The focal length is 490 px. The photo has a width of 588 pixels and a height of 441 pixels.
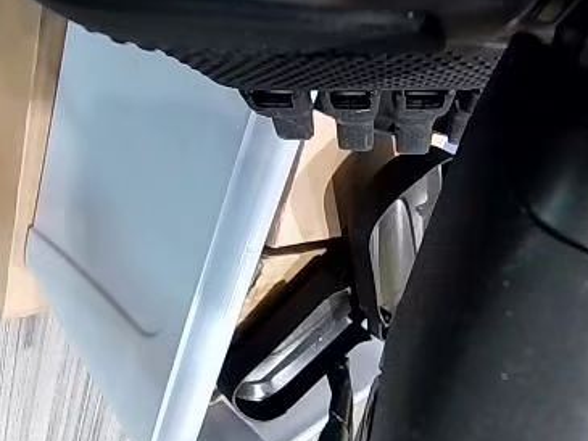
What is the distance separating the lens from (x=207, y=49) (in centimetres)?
8.1

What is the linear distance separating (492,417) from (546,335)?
22 mm

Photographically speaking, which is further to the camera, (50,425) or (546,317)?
(50,425)

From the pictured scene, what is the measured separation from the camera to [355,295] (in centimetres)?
48.2

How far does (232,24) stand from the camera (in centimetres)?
7.0

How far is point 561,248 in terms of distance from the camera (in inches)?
2.62

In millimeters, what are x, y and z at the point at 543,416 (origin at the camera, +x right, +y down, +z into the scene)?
(45, 36, 84)

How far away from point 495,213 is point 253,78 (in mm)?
53

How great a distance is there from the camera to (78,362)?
93.7 cm

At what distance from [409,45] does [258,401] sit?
0.467 metres

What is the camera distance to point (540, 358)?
7.8cm

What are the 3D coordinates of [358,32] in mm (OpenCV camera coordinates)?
(9, -27, 68)

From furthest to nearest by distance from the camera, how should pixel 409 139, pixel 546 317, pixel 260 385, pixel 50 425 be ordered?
pixel 50 425 → pixel 260 385 → pixel 409 139 → pixel 546 317

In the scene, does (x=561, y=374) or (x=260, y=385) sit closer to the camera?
(x=561, y=374)

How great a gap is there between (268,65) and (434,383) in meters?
0.067

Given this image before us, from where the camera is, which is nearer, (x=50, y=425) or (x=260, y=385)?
(x=260, y=385)

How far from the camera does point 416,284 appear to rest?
0.091 metres

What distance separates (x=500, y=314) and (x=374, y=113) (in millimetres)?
75

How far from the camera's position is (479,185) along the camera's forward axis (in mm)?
70

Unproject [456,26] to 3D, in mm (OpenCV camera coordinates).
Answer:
(23, -27, 64)

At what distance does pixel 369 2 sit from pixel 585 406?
77mm

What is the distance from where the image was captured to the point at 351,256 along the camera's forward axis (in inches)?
18.40

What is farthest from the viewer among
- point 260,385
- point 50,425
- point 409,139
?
point 50,425
